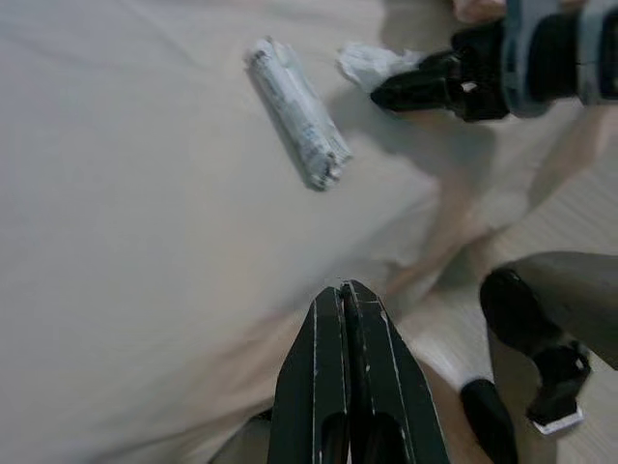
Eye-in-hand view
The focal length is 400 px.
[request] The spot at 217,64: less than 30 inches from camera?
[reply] Yes.
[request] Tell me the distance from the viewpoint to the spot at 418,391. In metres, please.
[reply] ~0.070 metres.
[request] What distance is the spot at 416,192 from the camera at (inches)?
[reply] ~10.9 inches.
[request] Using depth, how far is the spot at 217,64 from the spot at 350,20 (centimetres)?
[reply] ~12.5 centimetres.
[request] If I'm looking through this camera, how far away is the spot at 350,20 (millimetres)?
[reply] ~348 millimetres.
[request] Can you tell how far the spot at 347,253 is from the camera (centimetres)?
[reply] ~25.5 centimetres.
